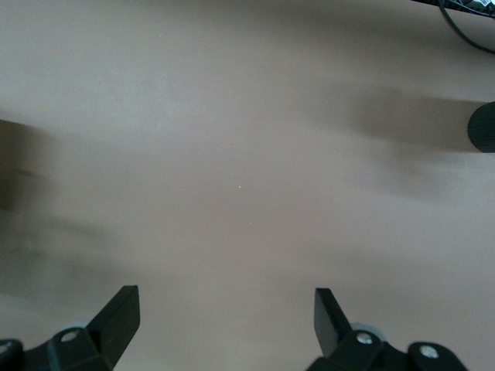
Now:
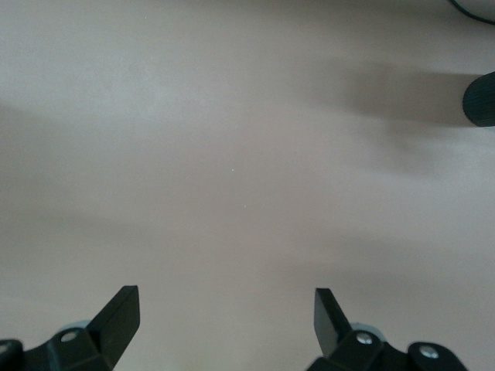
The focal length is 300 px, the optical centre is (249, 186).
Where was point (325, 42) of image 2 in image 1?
[334, 65]
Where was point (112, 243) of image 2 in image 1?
[115, 256]
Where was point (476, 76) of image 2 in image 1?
[481, 104]
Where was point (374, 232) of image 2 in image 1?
[379, 253]
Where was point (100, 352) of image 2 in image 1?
on the gripper
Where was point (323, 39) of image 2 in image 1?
[333, 62]
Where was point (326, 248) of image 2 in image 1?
[330, 268]
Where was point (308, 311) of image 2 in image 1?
[310, 332]
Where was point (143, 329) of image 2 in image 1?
[142, 345]
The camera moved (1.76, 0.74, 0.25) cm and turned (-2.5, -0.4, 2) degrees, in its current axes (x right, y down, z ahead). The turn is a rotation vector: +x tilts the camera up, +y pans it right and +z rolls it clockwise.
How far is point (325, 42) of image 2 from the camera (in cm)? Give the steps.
In image 1: (334, 65)
Lens distortion: small
With the camera's turn undone = (334, 65) rotated by (2.5, 0.4, -2) degrees = (333, 46)
Shift in x = 333 − 325 = 8 px, too small to triangulate
Depth by eye ≈ 55.3 cm
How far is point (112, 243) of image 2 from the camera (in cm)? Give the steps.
In image 1: (115, 256)
Lens distortion: small
With the camera's turn undone = (115, 256) rotated by (2.5, 0.4, -2) degrees = (121, 247)
Shift in x = 121 − 112 = 9 px, too small to triangulate
Depth by eye ≈ 62.0 cm
